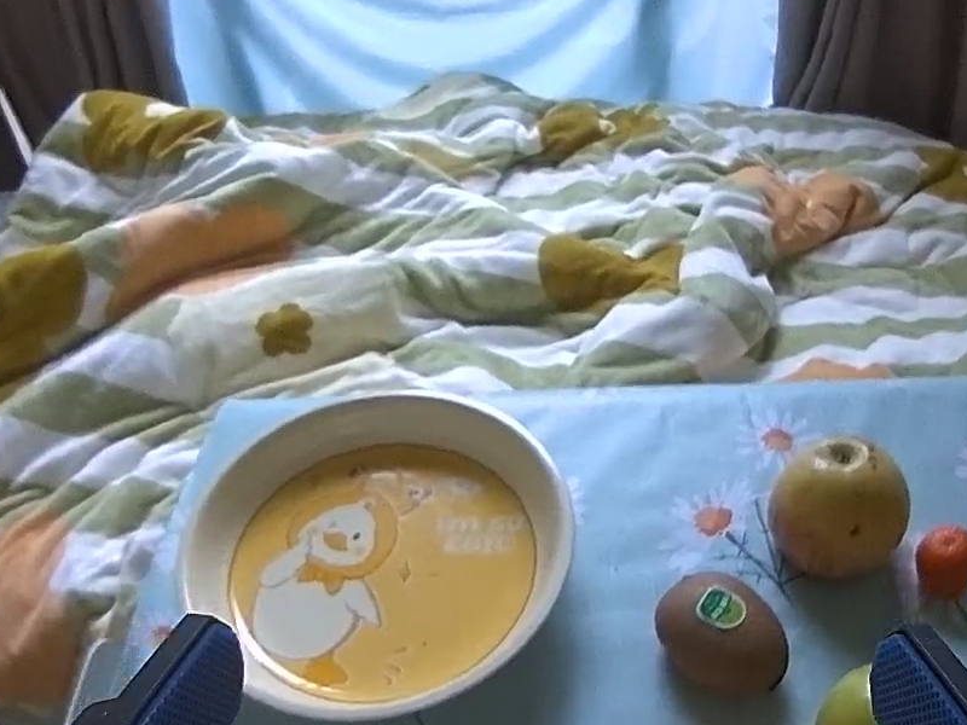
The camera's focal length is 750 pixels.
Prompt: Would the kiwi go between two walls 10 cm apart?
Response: Yes

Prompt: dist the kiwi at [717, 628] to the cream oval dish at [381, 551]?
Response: ~17.4 cm

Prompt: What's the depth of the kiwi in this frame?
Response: Close to 30.3 cm.

